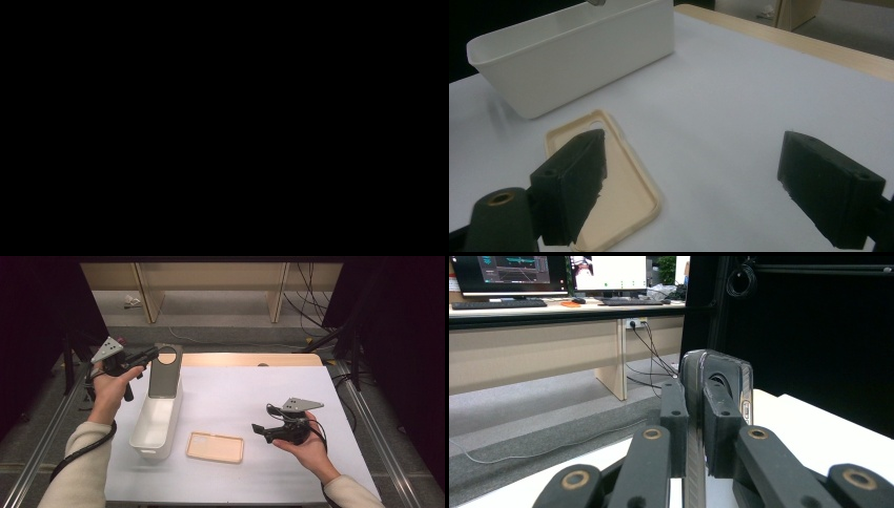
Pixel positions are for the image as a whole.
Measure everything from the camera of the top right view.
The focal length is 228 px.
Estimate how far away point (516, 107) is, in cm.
29.3
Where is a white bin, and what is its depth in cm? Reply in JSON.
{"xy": [579, 58], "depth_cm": 29.7}
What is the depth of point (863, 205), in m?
0.063
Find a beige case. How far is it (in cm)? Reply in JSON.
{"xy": [622, 184], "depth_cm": 22.7}
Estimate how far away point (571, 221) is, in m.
0.069
